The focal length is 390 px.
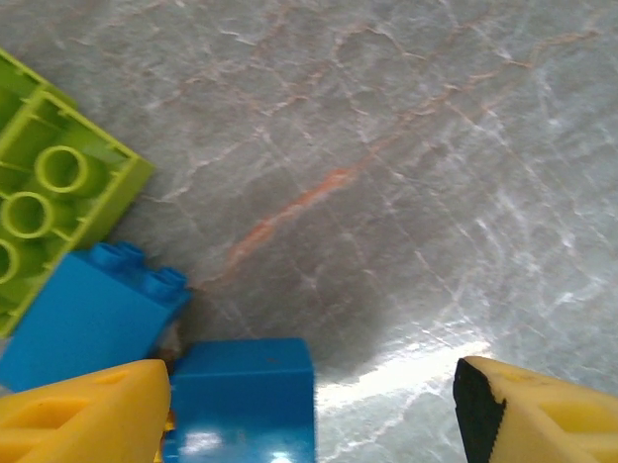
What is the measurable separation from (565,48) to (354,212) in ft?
0.340

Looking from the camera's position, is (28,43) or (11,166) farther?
(28,43)

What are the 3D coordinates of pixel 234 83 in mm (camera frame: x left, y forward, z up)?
(26, 136, 52)

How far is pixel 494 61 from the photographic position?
0.480 feet

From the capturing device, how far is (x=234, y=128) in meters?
0.136

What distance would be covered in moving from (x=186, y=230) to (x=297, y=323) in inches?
2.00

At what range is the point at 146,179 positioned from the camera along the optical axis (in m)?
0.132

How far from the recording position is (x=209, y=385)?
104 millimetres

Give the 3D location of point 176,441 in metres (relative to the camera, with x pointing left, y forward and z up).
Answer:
(0.036, 0.104, -0.057)

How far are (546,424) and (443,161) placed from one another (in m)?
0.101

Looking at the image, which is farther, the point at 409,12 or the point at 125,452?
the point at 409,12

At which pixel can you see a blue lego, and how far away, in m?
[244,403], 0.105 m

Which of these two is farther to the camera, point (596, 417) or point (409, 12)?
point (409, 12)

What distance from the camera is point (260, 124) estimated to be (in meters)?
0.137

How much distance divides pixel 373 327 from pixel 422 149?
0.067m

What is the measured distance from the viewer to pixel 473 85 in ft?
0.477

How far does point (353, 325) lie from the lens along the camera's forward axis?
5.54 inches

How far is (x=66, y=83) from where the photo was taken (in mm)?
129
